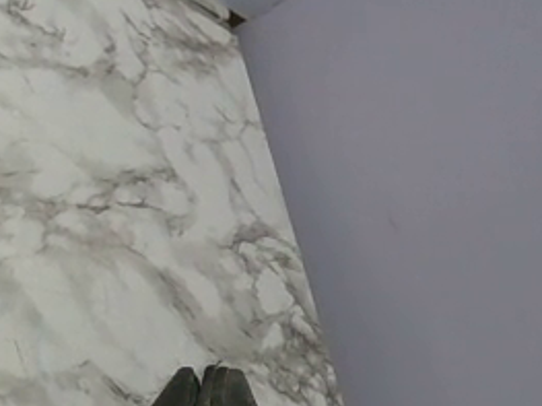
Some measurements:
How far from the camera would you say the point at (238, 42) is?
A) 865 mm
B) 494 mm
=> A
How far from the camera would you say the point at (161, 308) is?
A) 514 mm
B) 271 mm
C) 143 mm
=> A
How far from the camera would you say the point at (532, 207) is?
A) 173 mm
B) 684 mm
C) 1359 mm
D) 344 mm
=> B
How far from the camera would you say the point at (345, 369) is?
A) 457 mm
B) 1187 mm
C) 283 mm
D) 736 mm
=> D
How far from the camera would you say the point at (126, 116) is?
A) 572 mm
B) 1099 mm
C) 298 mm
=> A
How far from the camera would you say the point at (110, 176) is?
A) 527 mm
B) 301 mm
C) 172 mm
=> A
distance camera the point at (306, 353)
A) 4942 mm
B) 1295 mm
C) 663 mm
D) 2530 mm
=> C
